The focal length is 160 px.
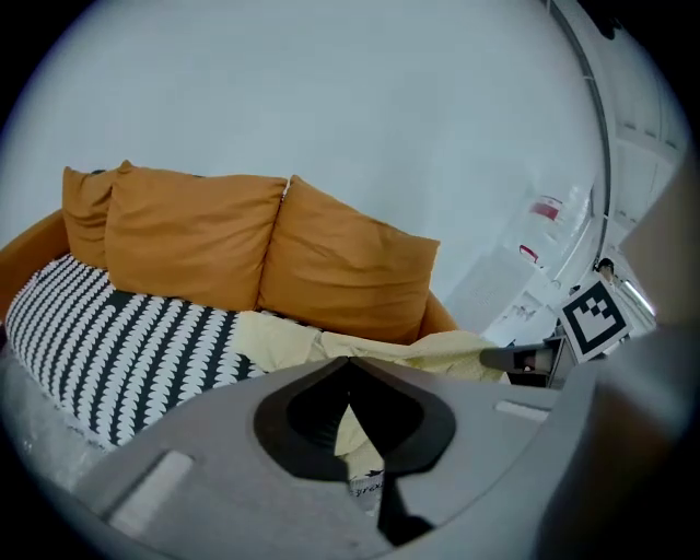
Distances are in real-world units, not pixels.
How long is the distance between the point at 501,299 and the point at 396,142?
76.6cm

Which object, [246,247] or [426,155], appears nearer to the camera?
[246,247]

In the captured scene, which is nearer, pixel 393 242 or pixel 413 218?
pixel 393 242

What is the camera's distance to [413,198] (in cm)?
56.7

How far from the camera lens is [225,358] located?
290 millimetres

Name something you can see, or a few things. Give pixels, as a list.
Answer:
- yellow garment [347,427]

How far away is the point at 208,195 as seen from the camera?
0.294m

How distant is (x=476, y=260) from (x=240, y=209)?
107.5 cm

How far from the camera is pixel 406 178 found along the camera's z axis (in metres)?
0.521

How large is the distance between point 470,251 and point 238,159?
42.39 inches

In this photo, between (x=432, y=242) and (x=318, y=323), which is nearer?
(x=318, y=323)

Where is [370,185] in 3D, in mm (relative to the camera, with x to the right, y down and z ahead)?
(77, -308, 522)

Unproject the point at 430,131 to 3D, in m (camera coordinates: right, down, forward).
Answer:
(0.284, -0.494, 0.425)

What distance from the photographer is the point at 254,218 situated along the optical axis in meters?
0.355

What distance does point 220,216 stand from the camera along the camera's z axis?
308 mm

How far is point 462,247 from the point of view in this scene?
0.731 metres

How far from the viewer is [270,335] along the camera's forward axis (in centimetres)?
34.2

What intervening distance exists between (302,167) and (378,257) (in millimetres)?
370
